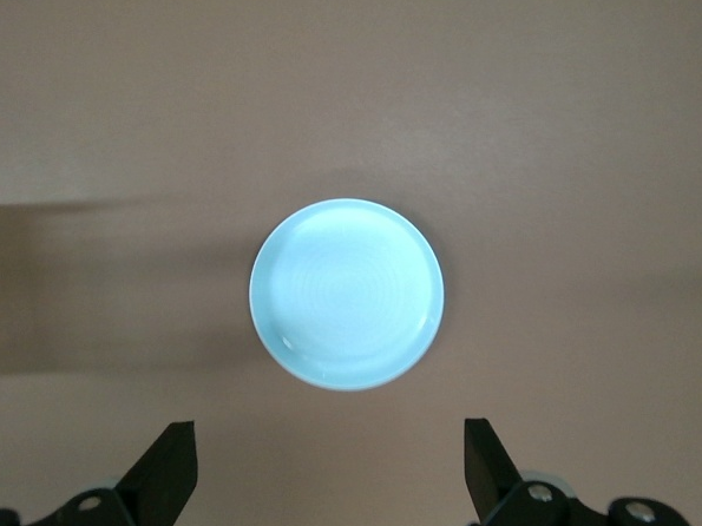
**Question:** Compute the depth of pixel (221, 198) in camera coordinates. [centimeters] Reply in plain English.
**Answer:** About 43.9 cm from the camera.

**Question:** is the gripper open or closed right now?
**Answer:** it's open

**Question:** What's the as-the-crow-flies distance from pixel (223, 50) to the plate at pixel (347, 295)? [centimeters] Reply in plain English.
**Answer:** Best guess: 25.6 cm.

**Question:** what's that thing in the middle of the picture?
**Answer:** a pale blue plate

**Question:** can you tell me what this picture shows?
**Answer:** a round pale blue plate sits on a plain brownish surface, with two black gripper fingers poking in at the bottom corners.

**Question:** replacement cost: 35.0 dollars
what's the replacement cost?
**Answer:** 35.0 dollars

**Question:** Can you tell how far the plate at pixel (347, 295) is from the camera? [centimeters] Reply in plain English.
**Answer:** It's roughly 44.6 cm from the lens.

